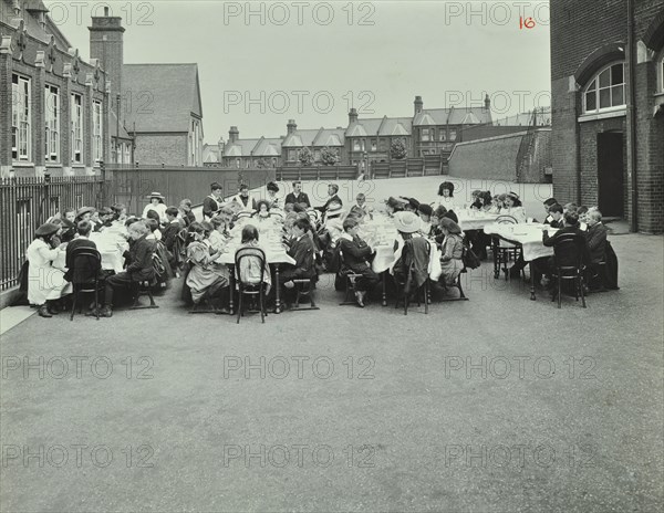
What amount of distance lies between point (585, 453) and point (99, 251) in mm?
7520

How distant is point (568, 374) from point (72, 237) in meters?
8.12

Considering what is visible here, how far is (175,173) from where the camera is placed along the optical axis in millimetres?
28359

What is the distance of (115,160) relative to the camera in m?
41.3

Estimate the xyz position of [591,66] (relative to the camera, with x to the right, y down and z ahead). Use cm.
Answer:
(787, -576, 2034)

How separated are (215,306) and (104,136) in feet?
82.9

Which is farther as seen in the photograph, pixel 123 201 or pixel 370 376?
pixel 123 201

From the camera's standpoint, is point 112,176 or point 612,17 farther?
point 112,176

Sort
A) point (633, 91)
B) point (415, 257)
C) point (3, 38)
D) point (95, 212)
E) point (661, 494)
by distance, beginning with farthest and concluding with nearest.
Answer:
point (3, 38) > point (633, 91) > point (95, 212) > point (415, 257) > point (661, 494)

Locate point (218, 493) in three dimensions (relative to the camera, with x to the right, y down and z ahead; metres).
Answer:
(-0.77, 1.60, 4.53)

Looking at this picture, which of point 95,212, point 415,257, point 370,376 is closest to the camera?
point 370,376

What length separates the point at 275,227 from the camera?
13.8m

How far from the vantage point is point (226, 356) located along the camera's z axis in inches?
306

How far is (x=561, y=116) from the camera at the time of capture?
22078 mm

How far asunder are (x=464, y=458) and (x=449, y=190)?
10.7 m

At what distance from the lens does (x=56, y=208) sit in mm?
13750

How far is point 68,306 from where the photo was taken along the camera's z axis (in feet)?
34.2

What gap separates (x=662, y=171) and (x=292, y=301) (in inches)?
478

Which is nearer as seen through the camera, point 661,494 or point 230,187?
point 661,494

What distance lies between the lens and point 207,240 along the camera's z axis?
1075 cm

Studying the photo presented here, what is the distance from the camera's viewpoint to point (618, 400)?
6203 mm

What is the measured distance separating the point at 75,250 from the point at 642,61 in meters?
15.4

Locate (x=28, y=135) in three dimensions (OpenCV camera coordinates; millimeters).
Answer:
(-11184, -4461, 24688)
